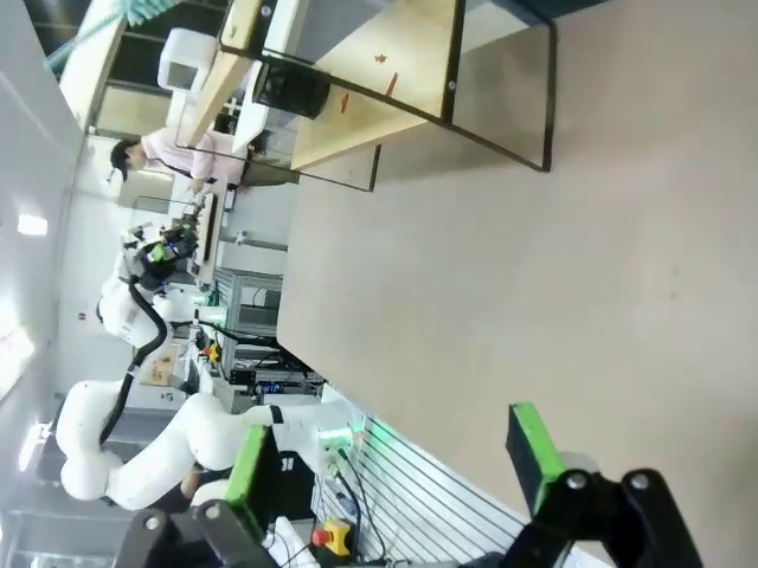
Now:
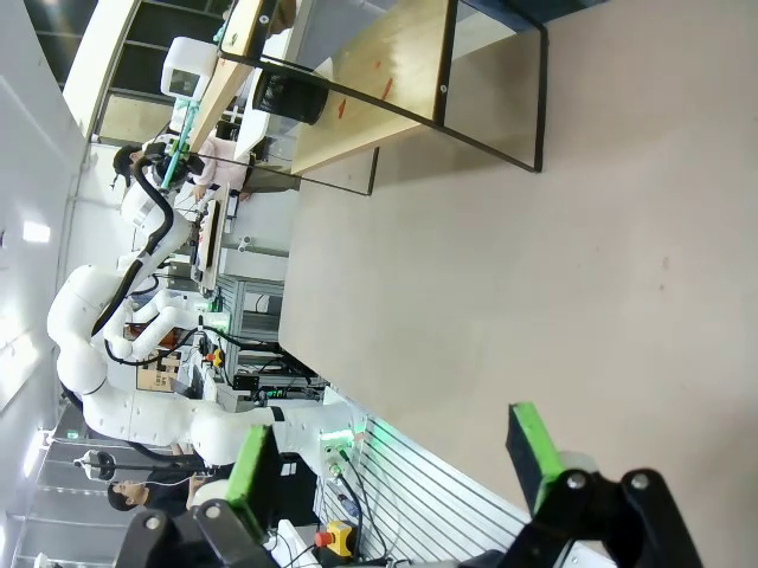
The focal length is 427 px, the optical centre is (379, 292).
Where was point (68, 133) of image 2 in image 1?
[65, 125]
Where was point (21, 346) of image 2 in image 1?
[17, 340]
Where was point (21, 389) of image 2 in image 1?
[18, 383]
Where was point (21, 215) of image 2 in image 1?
[18, 209]
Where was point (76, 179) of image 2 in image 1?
[73, 170]
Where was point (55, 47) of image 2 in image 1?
[52, 39]
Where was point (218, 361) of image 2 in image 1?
[215, 355]
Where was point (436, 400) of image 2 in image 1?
[438, 402]
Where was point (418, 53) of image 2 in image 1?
[424, 49]
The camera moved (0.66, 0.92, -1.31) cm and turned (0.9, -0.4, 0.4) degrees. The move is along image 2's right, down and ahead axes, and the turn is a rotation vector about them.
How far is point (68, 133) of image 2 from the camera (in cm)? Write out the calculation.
In image 1: (65, 125)
Lens distortion: too large to triangulate
Depth by eye: about 321.8 cm
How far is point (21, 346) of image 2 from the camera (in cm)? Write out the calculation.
In image 1: (17, 340)
Lens distortion: too large to triangulate
Depth by eye: about 295.9 cm
